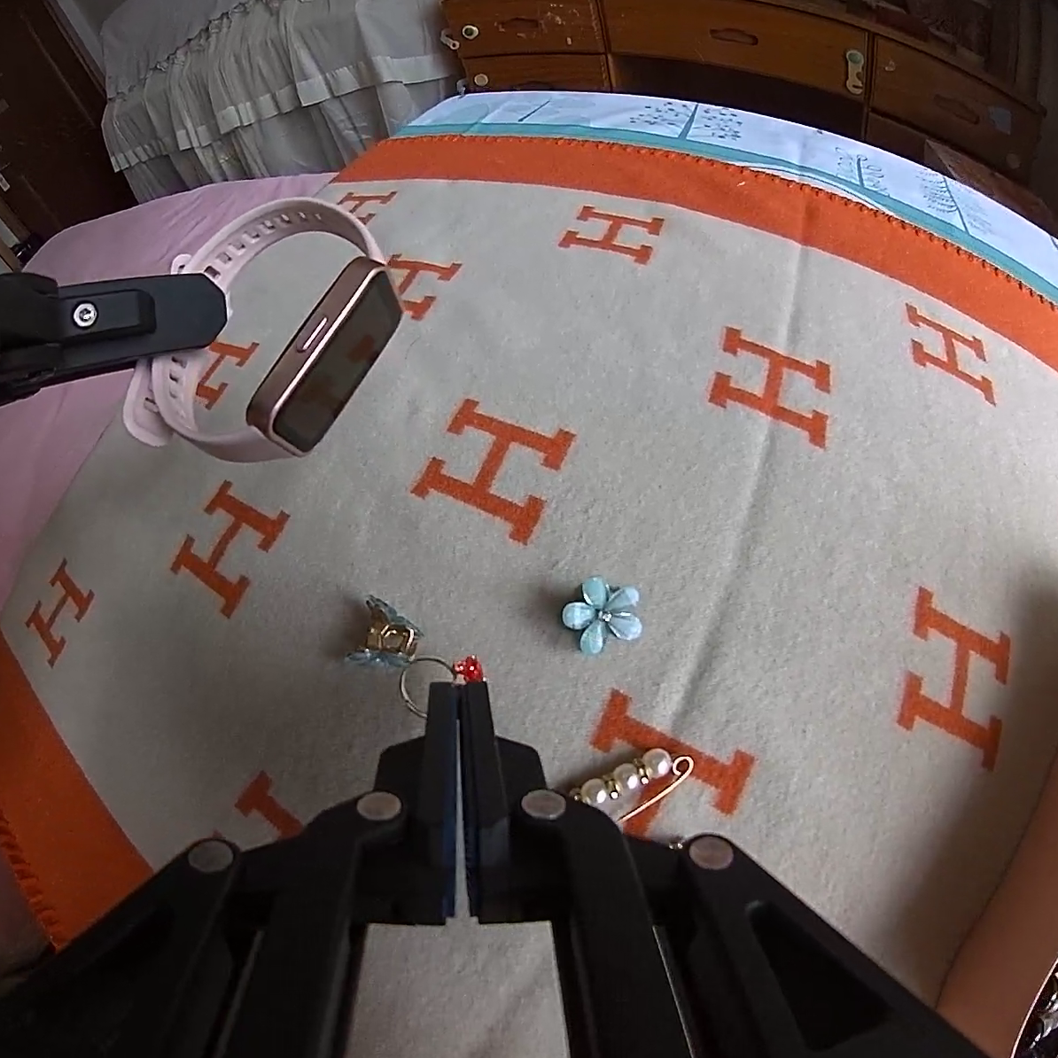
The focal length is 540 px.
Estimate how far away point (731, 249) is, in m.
0.20
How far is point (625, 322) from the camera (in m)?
0.20
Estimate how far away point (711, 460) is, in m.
0.16
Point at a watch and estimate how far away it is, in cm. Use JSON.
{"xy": [352, 322], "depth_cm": 9.7}
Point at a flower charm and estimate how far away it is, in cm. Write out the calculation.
Position in the image: (608, 607)
Opposite edges: (566, 626), (639, 598)
Size in the image = sqrt((639 - 566)**2 + (626 - 598)**2) = 78 px
True size ~ 2.1 cm
Distance = focal length * true size / size in the image = 540 * 2.1 / 78 = 14.5 cm
